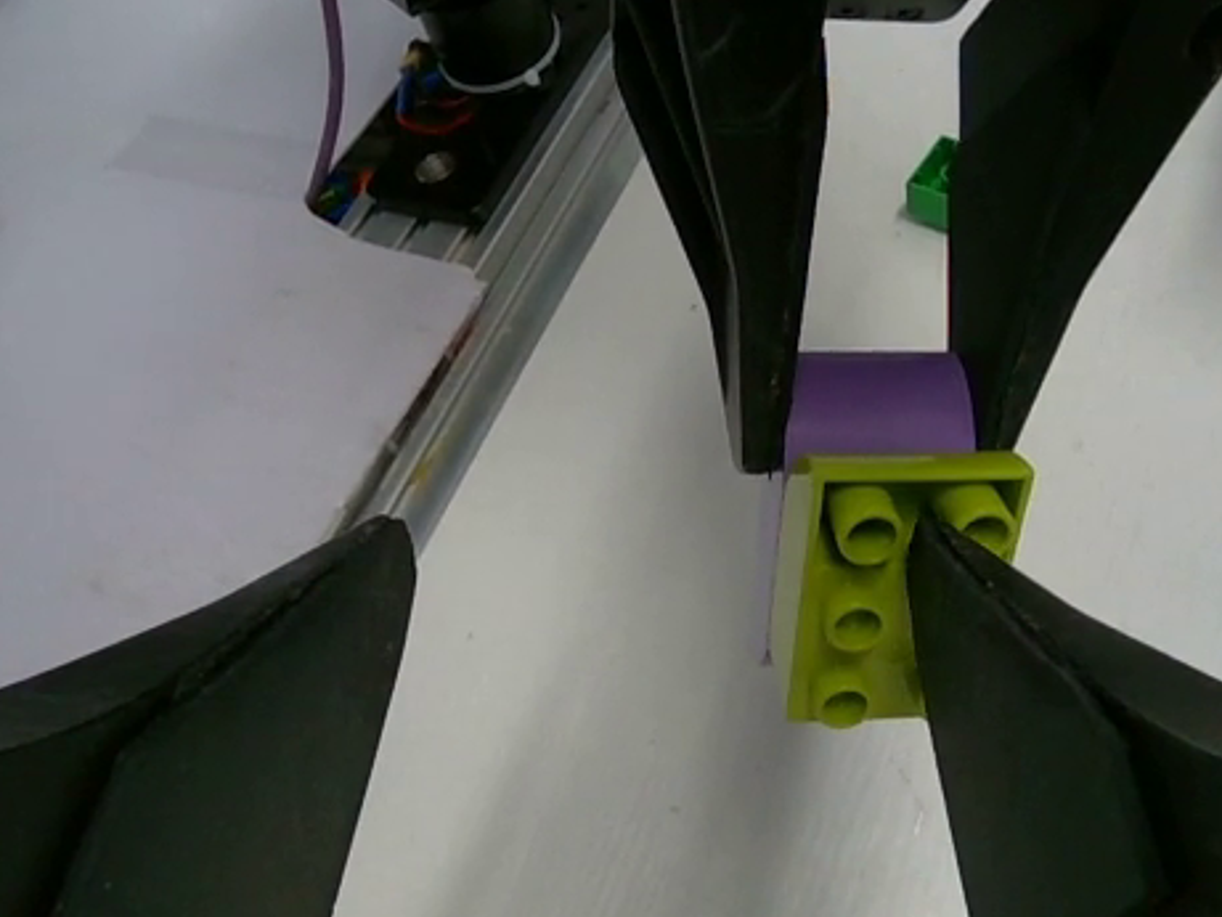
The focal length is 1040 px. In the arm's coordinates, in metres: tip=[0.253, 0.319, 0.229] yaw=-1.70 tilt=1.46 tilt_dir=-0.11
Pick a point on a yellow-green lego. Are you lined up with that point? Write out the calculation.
Yellow-green lego: at (852, 507)
Going straight down, the gripper lands at: (788, 848)
Error right in the image ≈ 0.028 m
Error up in the image ≈ 0.003 m
Image right, in the arm's axes = (cos(yaw), sin(yaw)) = (cos(-1.70), sin(-1.70)) = (-0.129, -0.992)
Image up, in the arm's axes = (-sin(yaw), cos(yaw)) = (0.992, -0.129)
Move = error right × image right + error up × image up = 0.028 × (-0.129, -0.992) + 0.003 × (0.992, -0.129) = (-0.001, -0.028) m
New position = tip + move = (0.253, 0.319) + (-0.001, -0.028) = (0.252, 0.291) m
Length of the move = √((-0.001)² + (-0.028)²) = 0.028 m
Lined up (within 0.02 m)? 0.028 ≥ 0.02, so no
